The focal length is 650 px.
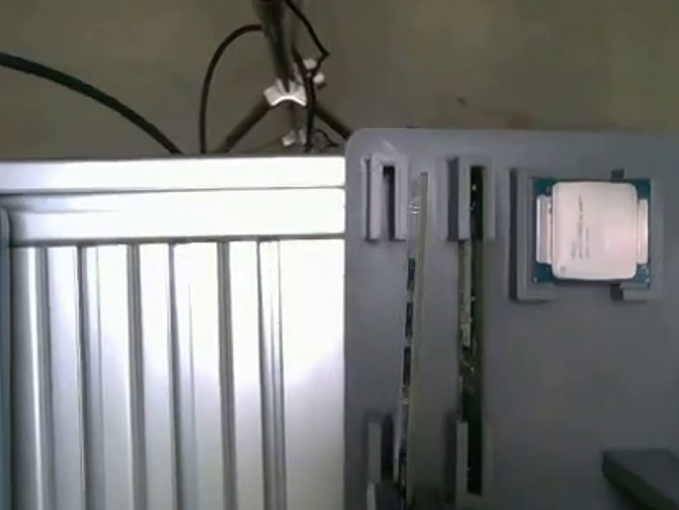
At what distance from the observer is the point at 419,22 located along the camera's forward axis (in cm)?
115.8

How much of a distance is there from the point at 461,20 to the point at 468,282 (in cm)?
100.2

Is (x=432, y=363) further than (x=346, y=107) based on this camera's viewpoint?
No

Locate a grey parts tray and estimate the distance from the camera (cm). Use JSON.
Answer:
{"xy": [568, 404], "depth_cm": 28.7}

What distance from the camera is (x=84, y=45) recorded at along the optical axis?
1.135m

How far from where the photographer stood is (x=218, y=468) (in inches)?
11.40

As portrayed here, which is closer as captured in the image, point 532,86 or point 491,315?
point 491,315

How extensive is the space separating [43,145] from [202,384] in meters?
0.983

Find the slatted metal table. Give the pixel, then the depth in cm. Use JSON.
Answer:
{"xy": [176, 386], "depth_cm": 28.9}

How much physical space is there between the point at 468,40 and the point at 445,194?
969mm

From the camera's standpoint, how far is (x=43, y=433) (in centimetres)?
28.6

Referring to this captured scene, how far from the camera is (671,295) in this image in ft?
0.947

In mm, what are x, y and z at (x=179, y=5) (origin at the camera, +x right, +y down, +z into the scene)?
(-281, -439, 1142)

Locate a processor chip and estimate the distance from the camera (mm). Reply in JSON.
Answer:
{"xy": [592, 230], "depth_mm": 273}

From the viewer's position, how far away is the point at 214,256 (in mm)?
291

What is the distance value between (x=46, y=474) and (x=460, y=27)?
107.1cm

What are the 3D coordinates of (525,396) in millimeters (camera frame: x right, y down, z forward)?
(83, 63, 286)

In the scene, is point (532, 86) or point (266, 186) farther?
point (532, 86)

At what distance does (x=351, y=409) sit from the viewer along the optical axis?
0.283 meters

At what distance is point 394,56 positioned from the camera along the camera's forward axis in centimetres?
115.4
